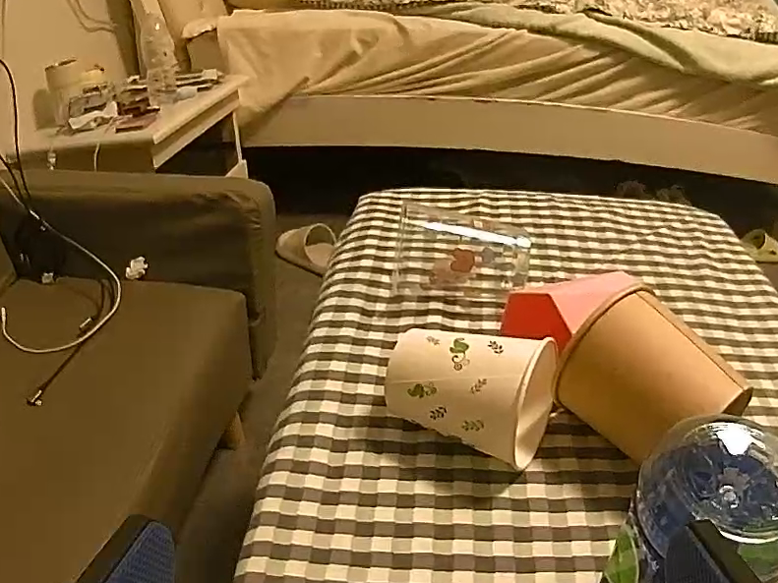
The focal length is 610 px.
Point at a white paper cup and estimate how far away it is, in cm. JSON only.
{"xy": [487, 390], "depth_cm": 30.3}
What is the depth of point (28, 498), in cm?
54.9
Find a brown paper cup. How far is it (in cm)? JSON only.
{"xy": [639, 373], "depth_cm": 30.0}
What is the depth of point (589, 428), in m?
0.358
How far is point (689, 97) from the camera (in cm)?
133.8
